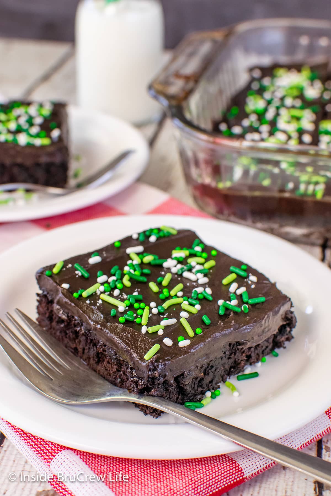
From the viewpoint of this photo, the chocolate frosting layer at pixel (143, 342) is 31 cm away.
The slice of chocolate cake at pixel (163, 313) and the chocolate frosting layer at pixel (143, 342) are 2 cm apart.
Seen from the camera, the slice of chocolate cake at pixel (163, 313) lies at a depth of 32 cm.
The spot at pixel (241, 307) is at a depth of 33 cm.
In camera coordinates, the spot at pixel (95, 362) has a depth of 33 cm.
